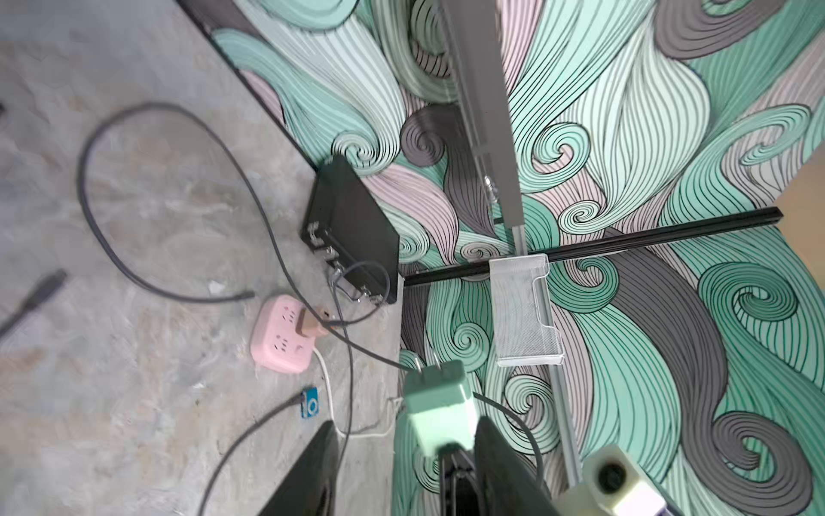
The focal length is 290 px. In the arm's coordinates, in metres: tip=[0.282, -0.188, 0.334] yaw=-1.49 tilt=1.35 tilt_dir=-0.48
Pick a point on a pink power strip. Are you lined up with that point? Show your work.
Pink power strip: at (281, 335)
Spot straight below the gripper: left of the picture
Error right in the picture ~ 0.213 m
Error up in the picture ~ 0.118 m
Picture right, in the arm's axes = (cos(yaw), sin(yaw)) = (cos(-1.49), sin(-1.49)) = (0.081, -0.997)
Picture up, in the arm's axes = (-sin(yaw), cos(yaw)) = (0.997, 0.081)
Move = error right * picture right + error up * picture up = 0.213 * (0.081, -0.997) + 0.118 * (0.997, 0.081) = (0.135, -0.203) m
Goal = tip + move = (0.282, -0.188) + (0.135, -0.203) = (0.417, -0.391) m
Distance to move = sqrt(0.135**2 + (-0.203)**2) = 0.244 m
Lined up (within 0.02 m)? 0.244 >= 0.02, so no
